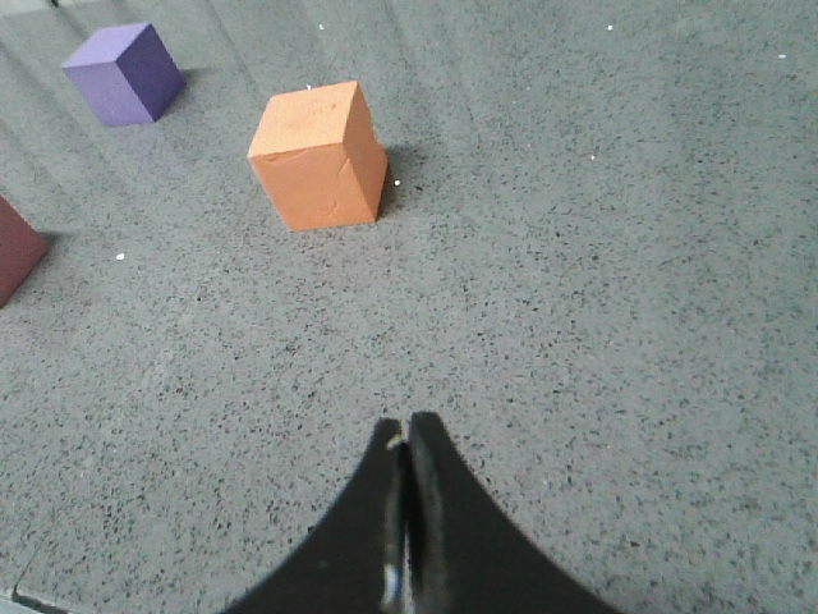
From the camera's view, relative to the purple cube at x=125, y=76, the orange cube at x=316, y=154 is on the right.
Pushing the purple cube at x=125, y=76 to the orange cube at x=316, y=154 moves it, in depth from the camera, closer
